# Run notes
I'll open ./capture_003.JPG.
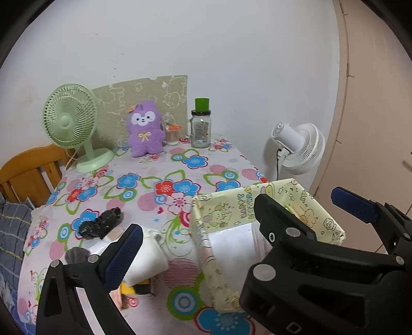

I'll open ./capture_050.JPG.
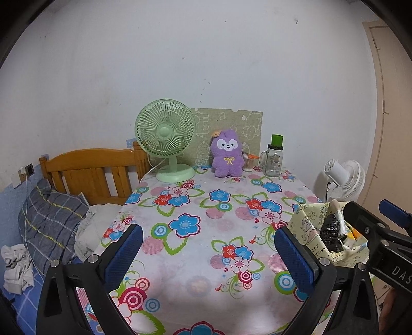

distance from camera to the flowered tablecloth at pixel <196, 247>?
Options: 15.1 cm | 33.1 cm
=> 33.1 cm
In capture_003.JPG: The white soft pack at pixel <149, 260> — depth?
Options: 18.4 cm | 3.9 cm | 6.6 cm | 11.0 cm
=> 18.4 cm
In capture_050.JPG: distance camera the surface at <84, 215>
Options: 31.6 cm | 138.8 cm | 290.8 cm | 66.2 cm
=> 66.2 cm
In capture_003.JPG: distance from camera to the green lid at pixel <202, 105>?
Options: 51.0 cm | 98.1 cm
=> 51.0 cm
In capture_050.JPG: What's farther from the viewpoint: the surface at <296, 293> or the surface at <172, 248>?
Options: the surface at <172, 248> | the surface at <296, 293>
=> the surface at <172, 248>
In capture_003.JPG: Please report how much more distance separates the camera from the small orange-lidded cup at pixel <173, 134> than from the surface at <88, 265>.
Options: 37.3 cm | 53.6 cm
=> 53.6 cm
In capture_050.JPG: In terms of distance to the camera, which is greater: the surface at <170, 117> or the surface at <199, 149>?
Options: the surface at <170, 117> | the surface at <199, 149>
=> the surface at <199, 149>
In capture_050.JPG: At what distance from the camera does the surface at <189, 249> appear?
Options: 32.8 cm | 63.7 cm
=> 32.8 cm
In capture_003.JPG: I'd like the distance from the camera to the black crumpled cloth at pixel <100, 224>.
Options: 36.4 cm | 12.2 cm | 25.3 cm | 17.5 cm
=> 25.3 cm
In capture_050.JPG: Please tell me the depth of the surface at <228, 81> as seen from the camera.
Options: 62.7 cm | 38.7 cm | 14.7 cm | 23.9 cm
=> 62.7 cm
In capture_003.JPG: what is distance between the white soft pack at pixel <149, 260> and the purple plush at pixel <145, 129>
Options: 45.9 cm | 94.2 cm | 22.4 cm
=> 45.9 cm
